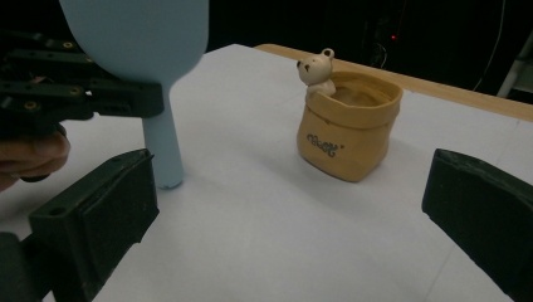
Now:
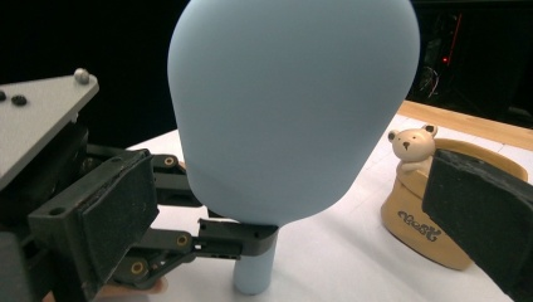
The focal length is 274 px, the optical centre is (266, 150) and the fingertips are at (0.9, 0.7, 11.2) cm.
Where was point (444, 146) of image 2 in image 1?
[348, 77]
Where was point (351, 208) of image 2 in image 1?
[273, 142]
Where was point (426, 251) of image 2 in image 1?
[328, 167]
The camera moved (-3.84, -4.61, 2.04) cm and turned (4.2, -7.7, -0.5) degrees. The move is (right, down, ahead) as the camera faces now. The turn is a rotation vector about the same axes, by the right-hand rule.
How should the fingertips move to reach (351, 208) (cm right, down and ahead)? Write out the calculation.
Same point in image 1: (273, 142)
Lens distortion: small
With the camera's turn undone = (273, 142) rotated by (-4.2, 7.7, 0.5) degrees = (310, 162)
Shift in y = 162 - 208 = -46 px
Pixels from centre = 162 - 150 = 12 px
Depth = (focal length * move down - pixels from centre * move ahead) / shift = (274 * (-4.61) - 12 * 2.04) / (-46) = (-1263.14 - 24.48) / (-46) = -1287.62 / (-46) = 28.0 cm
Right of the camera = (x - centre x) * depth / focal length = (351 - 266) * 28.0 / 274 = 8.7 cm
Down from the camera = (y - centre y) * depth / focal length = (208 - 150) * 28.0 / 274 = 5.9 cm
Offset = (right, down, depth) - fingertips = (8.7, 5.9, 28.0) - (0.9, 0.7, 11.2) = (7.8, 5.2, 16.8) cm
Is that point where the fingertips would close? no
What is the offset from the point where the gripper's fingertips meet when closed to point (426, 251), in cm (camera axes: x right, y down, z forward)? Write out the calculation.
Same point in image 1: (328, 167)
Lens distortion: small
With the camera's turn undone = (328, 167) rotated by (-4.2, 7.7, 0.5) degrees = (369, 189)
Shift in y = 189 - 251 = -62 px
Pixels from centre = 189 - 150 = 39 px
Depth = (focal length * move down - pixels from centre * move ahead) / shift = (274 * (-4.61) - 39 * 2.04) / (-62) = (-1263.14 - 79.56) / (-62) = -1342.7 / (-62) = 21.7 cm
Right of the camera: about 12.9 cm
Down from the camera: about 8.0 cm
Offset = (right, down, depth) - fingertips = (12.9, 8.0, 21.7) - (0.9, 0.7, 11.2) = (12.0, 7.3, 10.5) cm
Is that point where the fingertips would close? no
